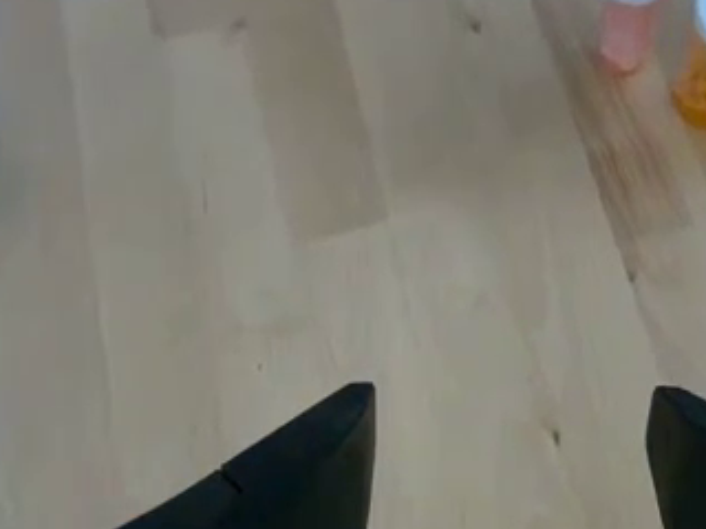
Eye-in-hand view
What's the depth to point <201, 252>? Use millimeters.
~348 mm.

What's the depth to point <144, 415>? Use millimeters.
~330 mm.

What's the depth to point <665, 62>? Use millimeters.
~324 mm.

